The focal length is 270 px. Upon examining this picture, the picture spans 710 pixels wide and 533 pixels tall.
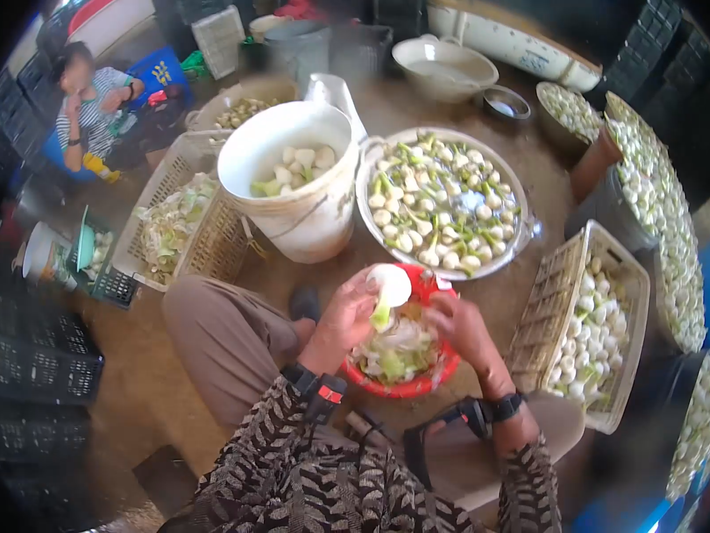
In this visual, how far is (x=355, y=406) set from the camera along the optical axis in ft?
2.460

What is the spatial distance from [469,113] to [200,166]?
1.203 m

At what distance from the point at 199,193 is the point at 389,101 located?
0.902m

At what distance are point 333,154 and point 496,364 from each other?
2.120ft

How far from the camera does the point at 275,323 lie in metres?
0.557

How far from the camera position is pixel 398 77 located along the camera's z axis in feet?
3.242

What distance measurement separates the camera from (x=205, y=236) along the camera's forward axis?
662 mm

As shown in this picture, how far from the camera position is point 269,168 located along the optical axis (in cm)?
73.7

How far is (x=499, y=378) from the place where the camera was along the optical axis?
31.3 centimetres

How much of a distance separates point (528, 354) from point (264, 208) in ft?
2.434

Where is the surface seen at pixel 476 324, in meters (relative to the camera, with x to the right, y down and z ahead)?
(0.171, 0.081, 0.350)

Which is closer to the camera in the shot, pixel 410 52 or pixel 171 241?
pixel 171 241

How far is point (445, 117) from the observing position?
1075 mm

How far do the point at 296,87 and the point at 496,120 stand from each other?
3.232 feet

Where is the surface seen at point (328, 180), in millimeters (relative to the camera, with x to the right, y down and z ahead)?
(-52, -167, 507)

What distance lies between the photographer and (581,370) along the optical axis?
1.580ft

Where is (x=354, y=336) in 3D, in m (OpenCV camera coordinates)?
(-0.002, 0.099, 0.376)

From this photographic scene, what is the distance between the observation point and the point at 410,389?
0.507m

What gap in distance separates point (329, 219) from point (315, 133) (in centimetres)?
24.1
